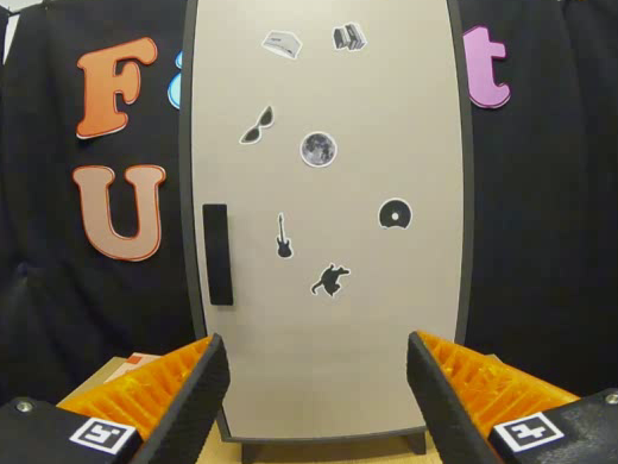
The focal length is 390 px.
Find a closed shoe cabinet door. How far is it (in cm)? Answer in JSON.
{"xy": [330, 211], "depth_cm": 47.8}
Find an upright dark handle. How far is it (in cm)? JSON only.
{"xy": [218, 254], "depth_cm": 46.6}
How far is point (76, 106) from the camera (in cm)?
102.1
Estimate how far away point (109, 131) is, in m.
1.019
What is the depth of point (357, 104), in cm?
47.7
